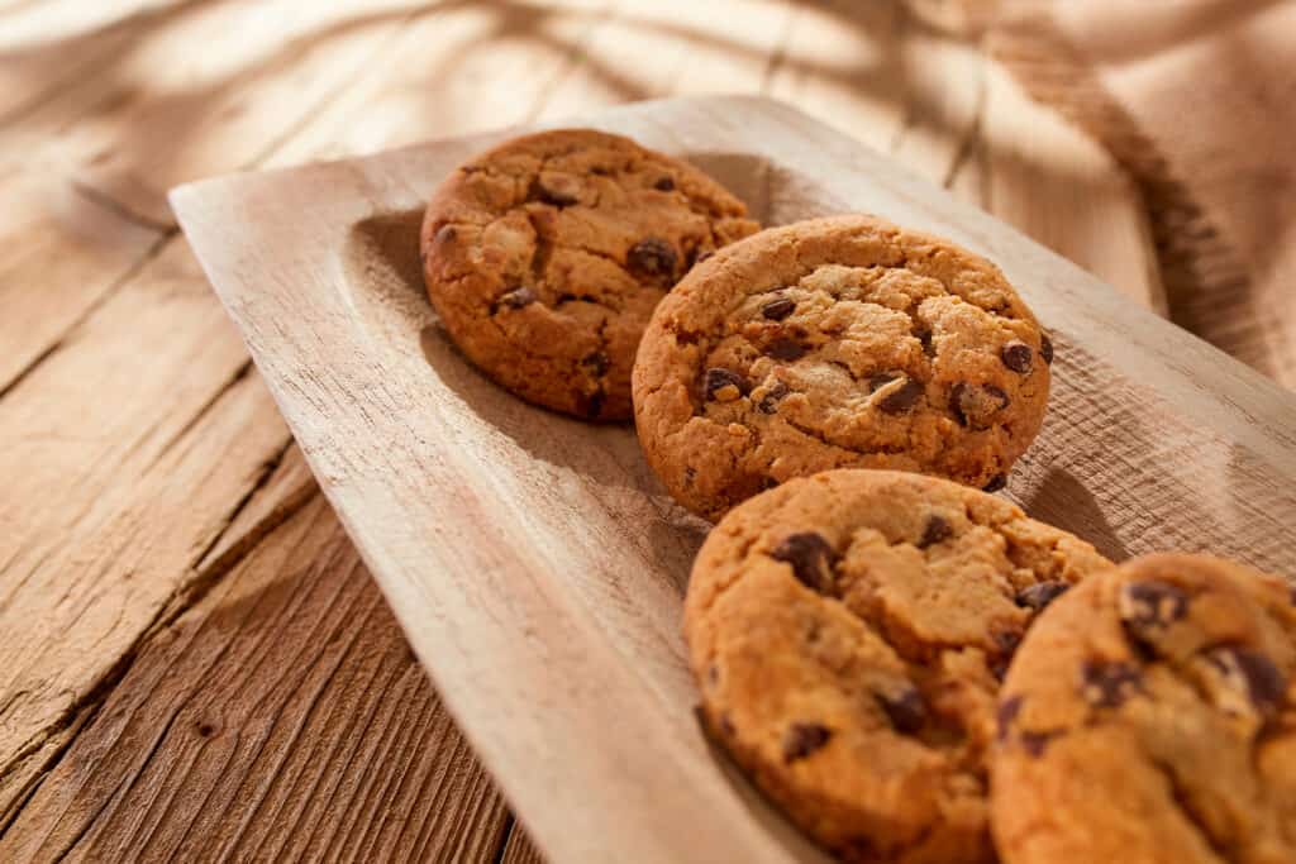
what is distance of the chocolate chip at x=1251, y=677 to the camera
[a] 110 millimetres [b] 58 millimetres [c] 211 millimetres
[c]
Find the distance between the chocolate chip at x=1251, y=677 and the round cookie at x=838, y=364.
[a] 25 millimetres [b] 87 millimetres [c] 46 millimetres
[b]
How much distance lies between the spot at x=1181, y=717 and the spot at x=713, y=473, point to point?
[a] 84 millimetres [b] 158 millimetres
[a]
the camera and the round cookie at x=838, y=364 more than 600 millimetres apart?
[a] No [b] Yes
[a]
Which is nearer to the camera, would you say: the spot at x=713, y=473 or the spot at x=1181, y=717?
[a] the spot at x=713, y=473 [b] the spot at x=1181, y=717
[b]
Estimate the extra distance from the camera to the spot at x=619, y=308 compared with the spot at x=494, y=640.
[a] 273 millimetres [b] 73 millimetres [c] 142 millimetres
[b]
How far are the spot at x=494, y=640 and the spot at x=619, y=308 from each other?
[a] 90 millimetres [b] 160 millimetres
[a]
